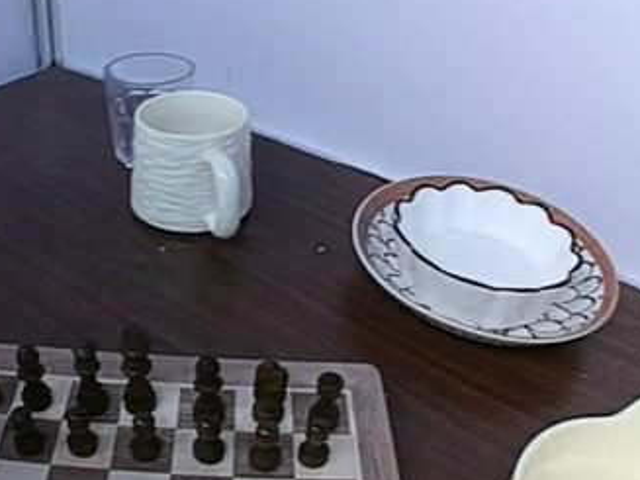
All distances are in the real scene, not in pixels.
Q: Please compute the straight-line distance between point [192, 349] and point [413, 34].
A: Approx. 34.9 centimetres
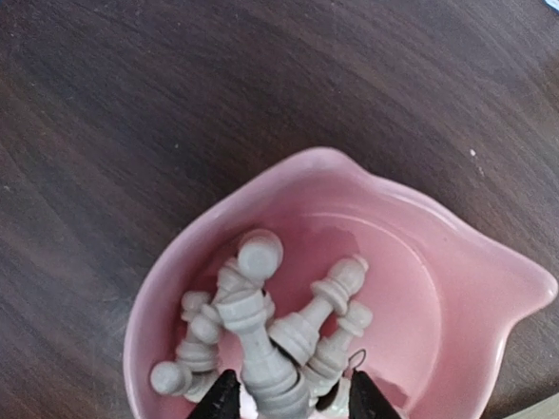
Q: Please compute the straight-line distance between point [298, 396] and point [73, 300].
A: Approx. 10.3 centimetres
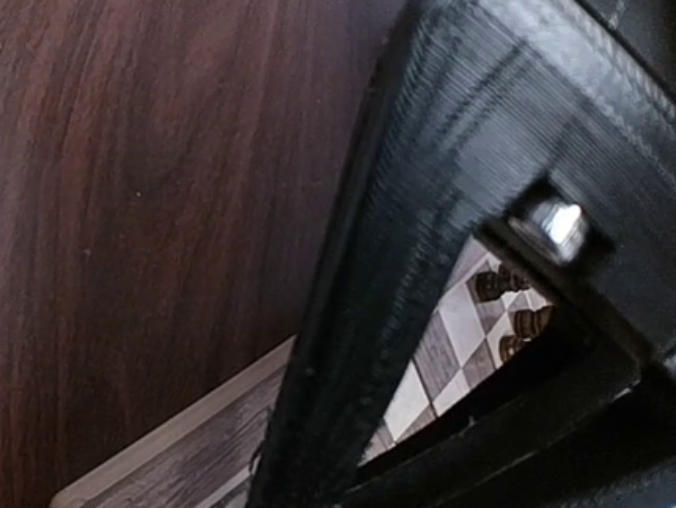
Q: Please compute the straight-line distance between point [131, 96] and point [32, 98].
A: Approx. 3.8 centimetres
